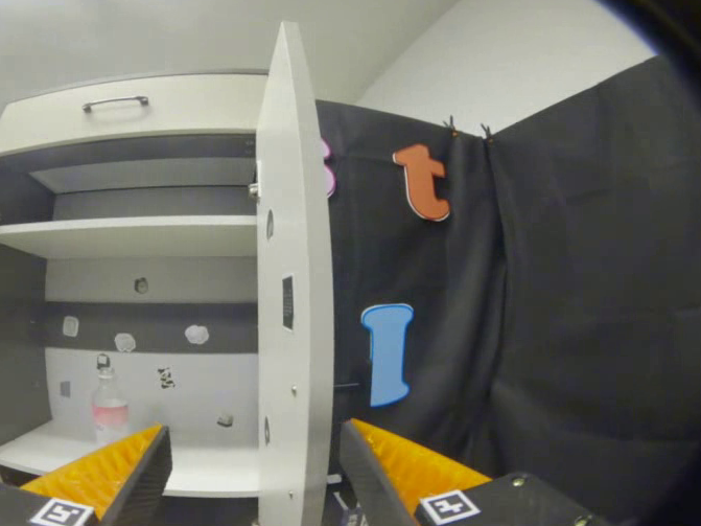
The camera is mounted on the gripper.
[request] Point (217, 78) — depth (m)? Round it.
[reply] 0.47 m
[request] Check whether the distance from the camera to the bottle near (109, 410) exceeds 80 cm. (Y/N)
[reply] N
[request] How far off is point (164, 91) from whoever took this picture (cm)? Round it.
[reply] 43 cm
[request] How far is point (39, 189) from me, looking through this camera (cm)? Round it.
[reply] 44 cm
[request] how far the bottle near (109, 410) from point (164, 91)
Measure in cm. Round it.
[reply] 65 cm
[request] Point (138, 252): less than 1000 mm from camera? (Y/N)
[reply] Y
